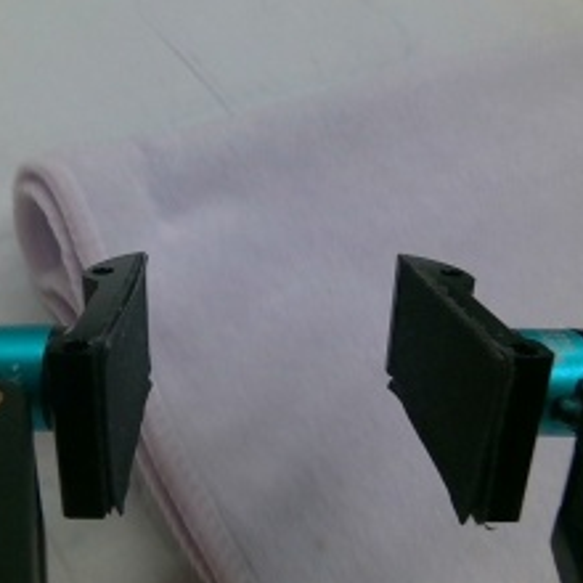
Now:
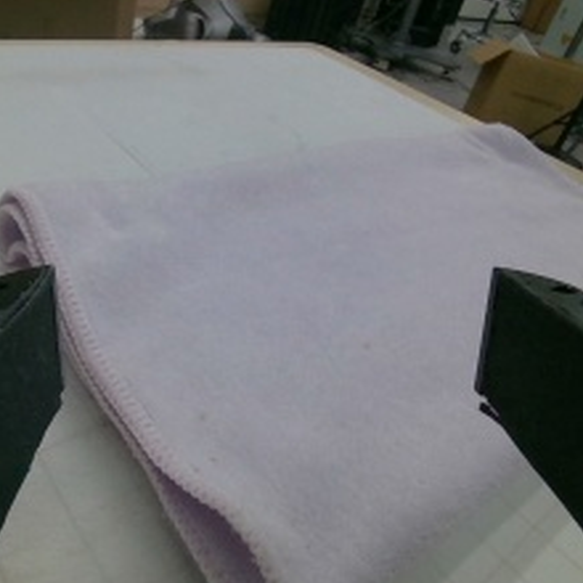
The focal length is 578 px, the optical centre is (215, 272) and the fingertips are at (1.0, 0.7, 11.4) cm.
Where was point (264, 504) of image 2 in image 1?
out of view
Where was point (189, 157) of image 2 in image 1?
[268, 70]
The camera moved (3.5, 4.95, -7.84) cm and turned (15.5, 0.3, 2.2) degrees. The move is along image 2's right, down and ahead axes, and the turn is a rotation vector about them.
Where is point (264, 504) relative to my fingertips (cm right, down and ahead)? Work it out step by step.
In image 1: out of view, so can't triangulate
Depth by eye ~ 16.3 cm
Right of the camera = (x - centre x) * depth / focal length = (264 - 215) * 16.3 / 578 = 1.4 cm
Down from the camera = (y - centre y) * depth / focal length = (504 - 272) * 16.3 / 578 = 6.5 cm
From the fingertips = (right, down, depth) - fingertips = (1.4, 6.5, 16.3) - (1.0, 0.7, 11.4) = (0.4, 5.8, 4.9) cm
Between the fingers? no
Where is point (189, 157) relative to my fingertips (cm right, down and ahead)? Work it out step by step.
In image 1: (268, 70)
Lens distortion: small
Corrected for the turn = (268, 70) rotated by (-15.5, -0.3, -2.2) degrees = (258, 232)
Disparity in y = 232 - 157 = 75 px
Pixels from centre = 232 - 272 = -40 px
Depth = (focal length * move down - pixels from centre * move ahead) / disparity = (578 * 4.95 - (-40) * (-7.84)) / 75 = (2861.1 - 313.6) / 75 = 2547.5 / 75 = 34.0 cm
Right of the camera = (x - centre x) * depth / focal length = (189 - 215) * 34.0 / 578 = -1.5 cm
Down from the camera = (y - centre y) * depth / focal length = (157 - 272) * 34.0 / 578 = -6.8 cm
From the fingertips = (right, down, depth) - fingertips = (-1.5, -6.8, 34.0) - (1.0, 0.7, 11.4) = (-2.5, -7.5, 22.6) cm
Between the fingers? no
